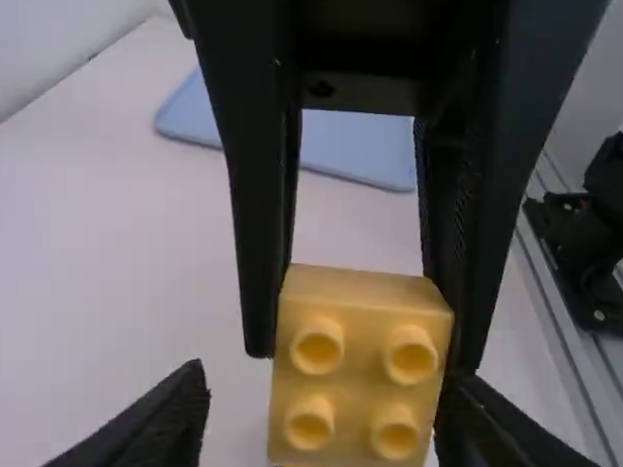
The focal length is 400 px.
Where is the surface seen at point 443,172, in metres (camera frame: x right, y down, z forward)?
(0.035, -0.016, 0.103)

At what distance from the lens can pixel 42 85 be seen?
58.3 cm

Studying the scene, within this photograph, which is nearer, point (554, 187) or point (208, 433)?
point (208, 433)

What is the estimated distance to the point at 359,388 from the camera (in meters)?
0.07

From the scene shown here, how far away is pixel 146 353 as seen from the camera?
0.32 m

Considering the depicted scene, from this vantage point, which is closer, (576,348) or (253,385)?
(253,385)

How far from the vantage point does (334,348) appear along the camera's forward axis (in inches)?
2.70

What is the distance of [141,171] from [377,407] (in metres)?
0.47

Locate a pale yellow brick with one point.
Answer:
[362, 384]

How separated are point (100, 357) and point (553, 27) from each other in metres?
0.35

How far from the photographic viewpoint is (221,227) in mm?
441

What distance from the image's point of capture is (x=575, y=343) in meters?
0.41

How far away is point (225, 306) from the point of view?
1.212 ft

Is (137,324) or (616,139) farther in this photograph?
(616,139)

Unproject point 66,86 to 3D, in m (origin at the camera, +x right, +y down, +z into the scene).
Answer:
(-0.359, -0.216, 0.580)

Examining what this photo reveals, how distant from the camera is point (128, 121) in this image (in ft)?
1.80

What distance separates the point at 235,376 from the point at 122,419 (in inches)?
10.83

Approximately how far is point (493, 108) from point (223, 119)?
4.5 centimetres
